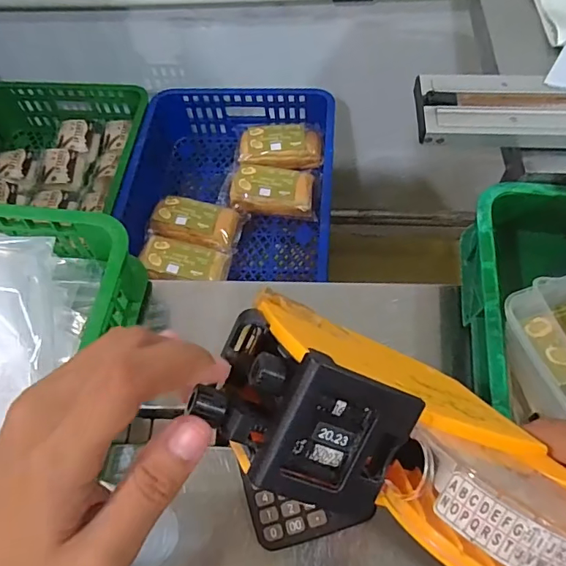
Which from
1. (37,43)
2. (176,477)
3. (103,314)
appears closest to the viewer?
(176,477)

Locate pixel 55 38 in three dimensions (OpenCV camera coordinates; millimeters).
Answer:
(-587, -631, 1210)

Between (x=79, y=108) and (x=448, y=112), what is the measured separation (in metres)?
0.952

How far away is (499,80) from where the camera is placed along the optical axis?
55.2cm

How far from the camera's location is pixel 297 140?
1.070 metres

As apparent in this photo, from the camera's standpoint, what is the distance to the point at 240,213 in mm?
1038

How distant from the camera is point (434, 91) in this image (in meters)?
0.542

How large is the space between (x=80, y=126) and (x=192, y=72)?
0.341 metres

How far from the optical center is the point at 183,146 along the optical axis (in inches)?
45.83

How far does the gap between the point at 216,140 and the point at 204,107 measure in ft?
0.287

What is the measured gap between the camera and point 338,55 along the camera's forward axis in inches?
50.36

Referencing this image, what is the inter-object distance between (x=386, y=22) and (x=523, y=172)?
81.8cm

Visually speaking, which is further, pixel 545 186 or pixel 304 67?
pixel 304 67

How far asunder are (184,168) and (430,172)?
865mm

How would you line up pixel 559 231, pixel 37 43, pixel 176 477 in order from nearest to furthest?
pixel 176 477 < pixel 559 231 < pixel 37 43

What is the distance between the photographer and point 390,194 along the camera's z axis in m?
1.567

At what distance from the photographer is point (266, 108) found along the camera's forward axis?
3.598 feet

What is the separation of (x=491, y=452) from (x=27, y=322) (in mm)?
446

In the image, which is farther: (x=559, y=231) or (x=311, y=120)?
(x=311, y=120)

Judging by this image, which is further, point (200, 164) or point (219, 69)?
point (219, 69)

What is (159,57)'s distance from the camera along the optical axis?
124.0cm

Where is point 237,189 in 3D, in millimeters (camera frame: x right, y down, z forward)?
(-100, -206, 1031)

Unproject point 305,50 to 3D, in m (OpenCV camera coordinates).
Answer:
(0.061, -0.636, 1.281)
